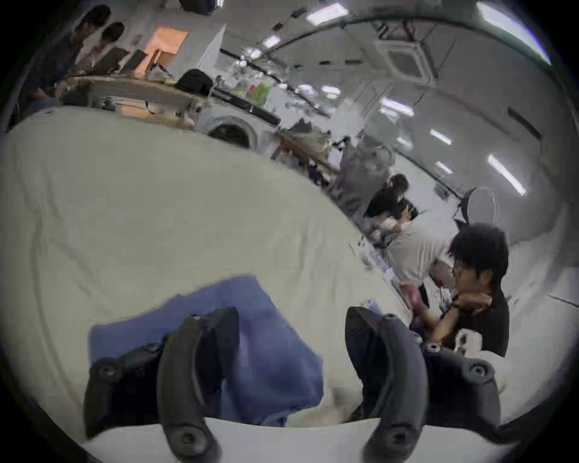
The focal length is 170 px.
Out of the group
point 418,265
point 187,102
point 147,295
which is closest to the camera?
point 147,295

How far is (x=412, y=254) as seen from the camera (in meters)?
1.00

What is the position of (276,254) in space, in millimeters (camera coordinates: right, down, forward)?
(-28, 51, 379)

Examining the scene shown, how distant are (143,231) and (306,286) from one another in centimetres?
32.6

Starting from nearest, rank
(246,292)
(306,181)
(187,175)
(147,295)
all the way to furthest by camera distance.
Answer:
1. (147,295)
2. (246,292)
3. (187,175)
4. (306,181)

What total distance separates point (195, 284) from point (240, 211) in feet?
0.81

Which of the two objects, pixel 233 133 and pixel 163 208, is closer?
pixel 163 208

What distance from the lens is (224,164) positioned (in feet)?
2.00

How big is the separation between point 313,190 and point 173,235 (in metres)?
1.01

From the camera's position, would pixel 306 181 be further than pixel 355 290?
Yes

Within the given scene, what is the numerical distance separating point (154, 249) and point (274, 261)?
0.23m

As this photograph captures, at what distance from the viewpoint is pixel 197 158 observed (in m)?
0.51

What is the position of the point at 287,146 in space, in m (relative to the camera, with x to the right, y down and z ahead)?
(-0.019, -0.721, 1.323)

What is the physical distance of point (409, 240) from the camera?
1.06m

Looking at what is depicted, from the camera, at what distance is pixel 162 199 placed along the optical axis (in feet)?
0.92

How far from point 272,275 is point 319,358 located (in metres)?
0.17

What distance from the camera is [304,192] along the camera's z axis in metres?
0.97

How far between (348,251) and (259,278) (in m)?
0.47

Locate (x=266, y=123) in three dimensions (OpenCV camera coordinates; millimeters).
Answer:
(-175, -828, 1130)

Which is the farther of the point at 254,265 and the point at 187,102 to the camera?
the point at 187,102

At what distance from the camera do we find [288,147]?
1.34 meters

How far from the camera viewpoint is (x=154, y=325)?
0.437 feet

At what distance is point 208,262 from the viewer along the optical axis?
0.836 ft
